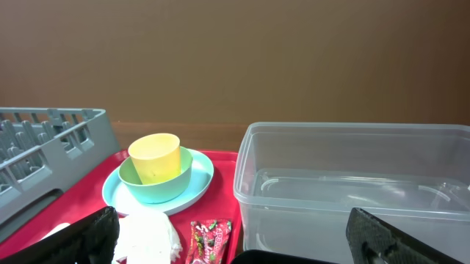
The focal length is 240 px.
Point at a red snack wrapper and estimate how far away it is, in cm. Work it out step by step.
Location: (211, 231)
Edges: (191, 241), (227, 241)
Size in the image = 227 − 191 = 36 px
Actual size ≈ 4.5 cm
Depth = focal length × actual size ÷ size in the image = 240 × 4.5 ÷ 36 = 30.0 cm
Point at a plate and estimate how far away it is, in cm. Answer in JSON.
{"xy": [118, 198], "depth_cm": 38.2}
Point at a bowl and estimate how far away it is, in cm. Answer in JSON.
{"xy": [158, 193], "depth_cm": 34.2}
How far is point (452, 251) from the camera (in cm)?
23.5
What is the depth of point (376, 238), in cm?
7.6
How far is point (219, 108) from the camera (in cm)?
63.5
